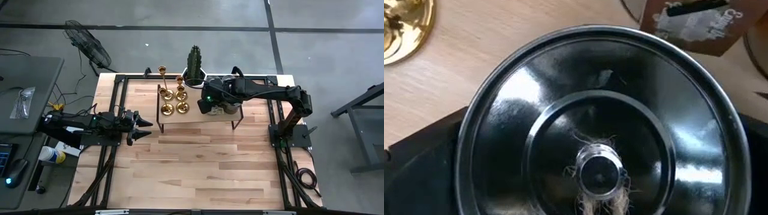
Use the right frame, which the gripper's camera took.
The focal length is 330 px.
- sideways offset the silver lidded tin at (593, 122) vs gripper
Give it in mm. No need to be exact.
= left 4
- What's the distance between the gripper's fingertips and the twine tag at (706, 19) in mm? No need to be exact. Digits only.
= 50
